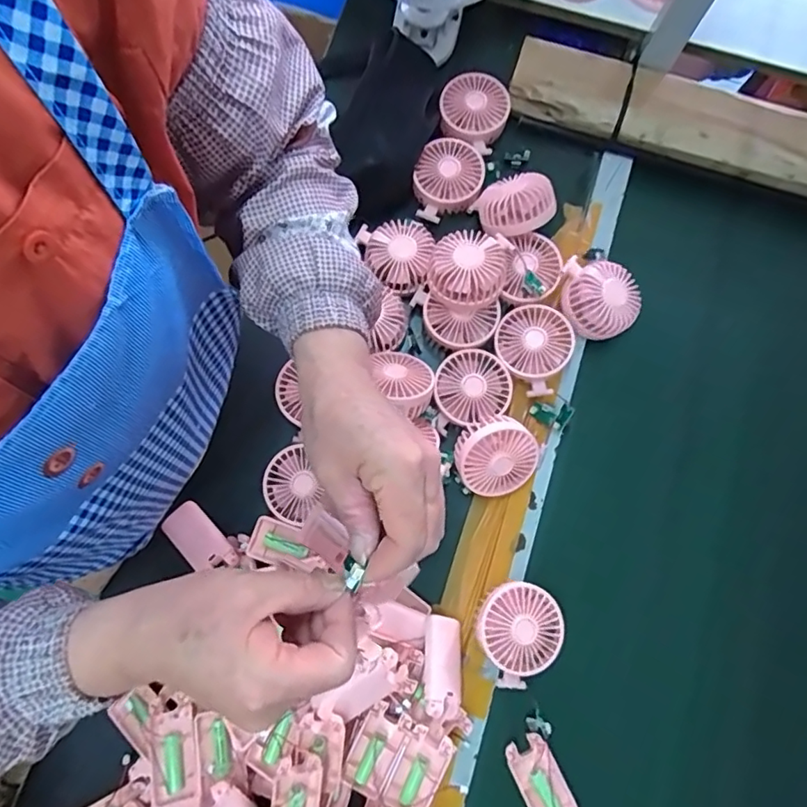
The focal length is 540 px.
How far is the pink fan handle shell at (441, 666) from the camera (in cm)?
55.8
